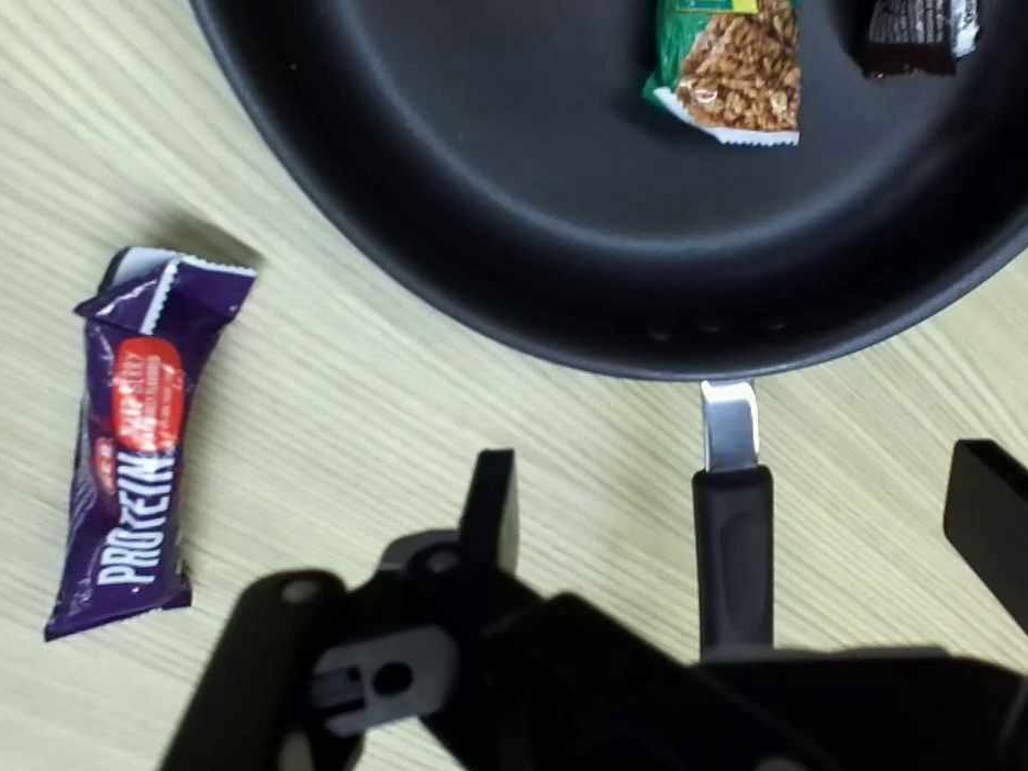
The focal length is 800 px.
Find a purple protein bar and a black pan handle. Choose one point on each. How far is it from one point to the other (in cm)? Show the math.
Purple protein bar: pixel (142, 450), depth ≈ 25.4 cm
Black pan handle: pixel (734, 561), depth ≈ 25.6 cm
Offset in the image plane ≈ 19.2 cm
Depth offset = 25.6 − 25.4 = 0.2 cm
Distance = √(offset in the image plane² + depth offset²) = √(19.2² + 0.2²) = 19.2 cm
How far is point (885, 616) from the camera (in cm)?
39.0
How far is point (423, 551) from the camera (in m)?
0.116
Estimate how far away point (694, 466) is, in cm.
33.5
